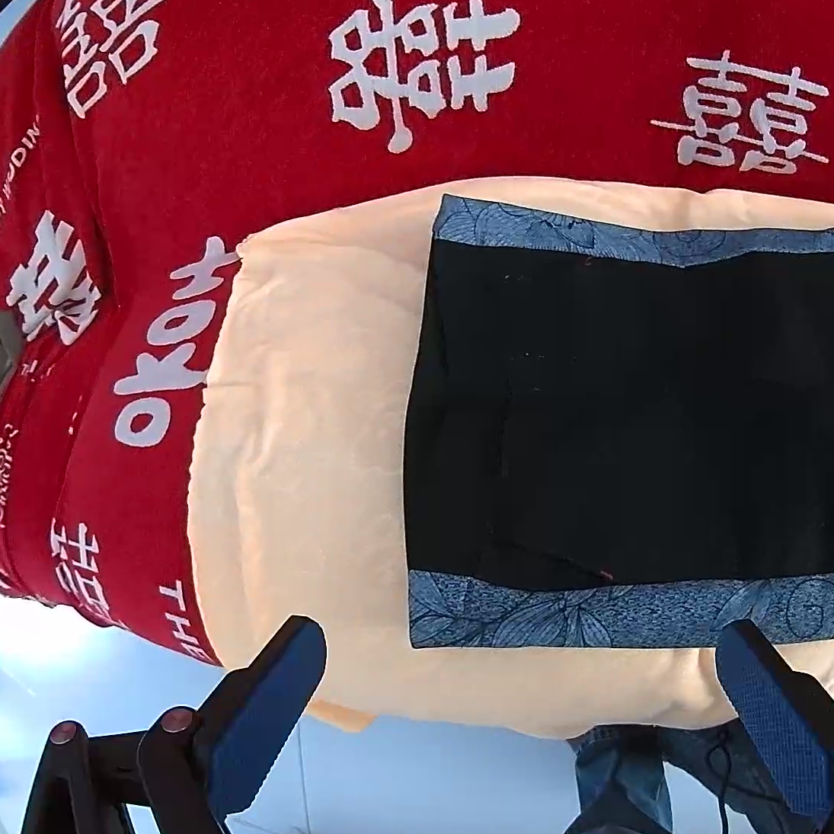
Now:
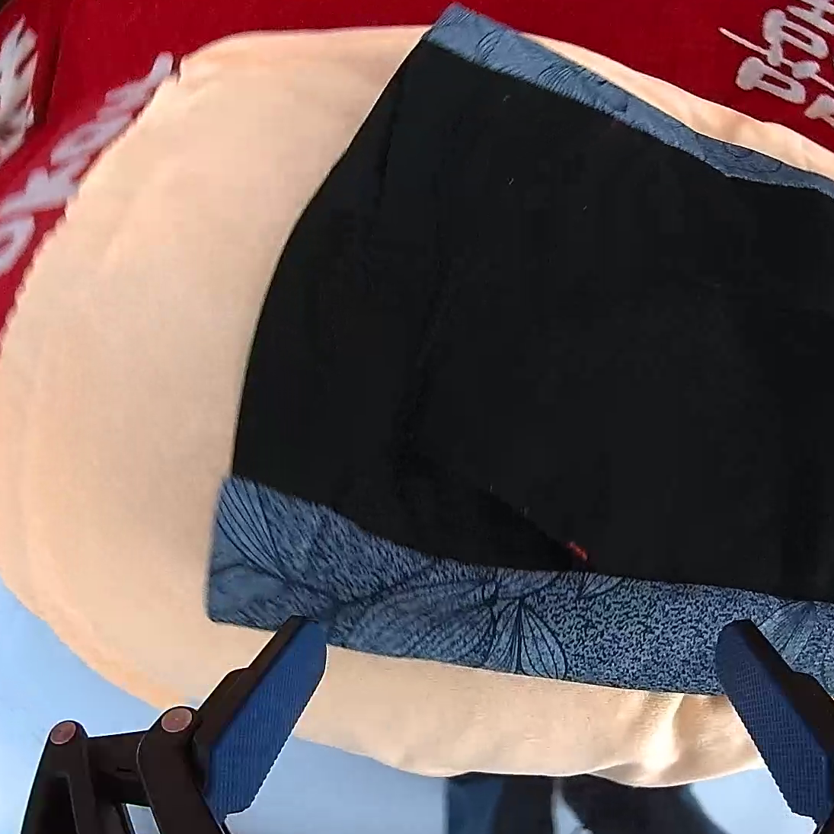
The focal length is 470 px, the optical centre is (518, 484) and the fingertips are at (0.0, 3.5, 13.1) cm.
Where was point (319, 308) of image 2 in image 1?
[438, 464]
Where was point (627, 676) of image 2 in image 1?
[648, 640]
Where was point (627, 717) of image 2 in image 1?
[661, 669]
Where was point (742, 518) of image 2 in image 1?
[704, 536]
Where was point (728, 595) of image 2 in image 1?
[702, 584]
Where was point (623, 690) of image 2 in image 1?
[650, 650]
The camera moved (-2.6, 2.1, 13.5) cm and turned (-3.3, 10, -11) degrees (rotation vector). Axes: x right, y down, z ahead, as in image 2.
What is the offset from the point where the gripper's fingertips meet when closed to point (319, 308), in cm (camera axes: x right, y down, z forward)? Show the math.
Same point in image 1: (438, 464)
Lens distortion: too large to triangulate
Estimated depth: about 15.3 cm
Right of the camera: about -7.3 cm
Down from the camera: about -6.5 cm
Offset = (right, down, depth) - fingertips = (-7.3, -6.5, 15.3) - (0.0, 3.5, 13.1) = (-7.3, -10.0, 2.2) cm
Would the fingertips close on that exact spot? no
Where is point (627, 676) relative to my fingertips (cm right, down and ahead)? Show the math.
Same point in image 1: (648, 640)
Lens distortion: noticeable, but triangulation still works here
Without the rotation = (648, 640) rotated by (3.3, -10, 11) degrees = (534, 620)
Shift in x = 534 - 627 = -93 px
Pixels from centre = 534 - 518 = 16 px
Depth = (focal length * move right - pixels from centre * move ahead) / shift = (470 * (-2.6) - 16 * 13.5) / (-93) = (-1222 - 216) / (-93) = -1438 / (-93) = 15.5 cm
Right of the camera: about 3.9 cm
Down from the camera: about 6.9 cm
Offset = (right, down, depth) - fingertips = (3.9, 6.9, 15.5) - (0.0, 3.5, 13.1) = (3.9, 3.4, 2.4) cm
Would the fingertips close on that exact spot? no
